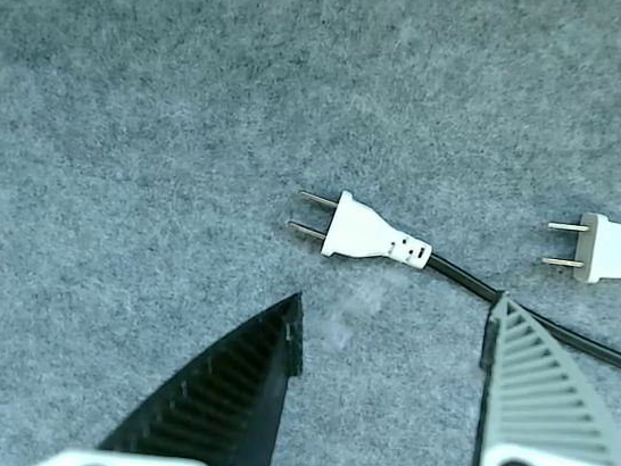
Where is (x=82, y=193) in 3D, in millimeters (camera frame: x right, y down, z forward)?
(-91, -16, 211)

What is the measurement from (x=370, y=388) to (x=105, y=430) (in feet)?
0.38

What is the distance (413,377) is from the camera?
0.20 m

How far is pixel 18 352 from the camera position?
227 mm

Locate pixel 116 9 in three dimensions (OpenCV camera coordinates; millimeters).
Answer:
(-73, -84, 198)

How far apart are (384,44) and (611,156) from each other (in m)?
0.09

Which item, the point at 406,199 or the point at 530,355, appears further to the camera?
the point at 406,199

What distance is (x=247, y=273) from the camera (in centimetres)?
20.4

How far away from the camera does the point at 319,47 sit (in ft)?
0.62

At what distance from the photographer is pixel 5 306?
0.735ft

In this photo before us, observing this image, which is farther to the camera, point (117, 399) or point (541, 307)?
point (117, 399)

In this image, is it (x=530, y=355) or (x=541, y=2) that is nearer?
(x=530, y=355)

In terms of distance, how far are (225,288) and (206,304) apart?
0.035 feet

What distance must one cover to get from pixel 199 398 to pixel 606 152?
160 millimetres

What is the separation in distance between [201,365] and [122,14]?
0.497 feet

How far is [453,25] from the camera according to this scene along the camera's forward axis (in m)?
0.18

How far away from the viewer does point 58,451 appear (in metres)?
0.23

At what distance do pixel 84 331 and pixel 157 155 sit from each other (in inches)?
3.21

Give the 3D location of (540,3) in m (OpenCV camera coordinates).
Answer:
(0.079, -0.078, 0.175)

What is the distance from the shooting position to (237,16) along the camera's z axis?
191 mm

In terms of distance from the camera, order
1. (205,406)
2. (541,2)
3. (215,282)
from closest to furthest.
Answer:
(205,406) < (541,2) < (215,282)

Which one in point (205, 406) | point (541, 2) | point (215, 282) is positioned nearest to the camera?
point (205, 406)

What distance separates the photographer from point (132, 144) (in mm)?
204
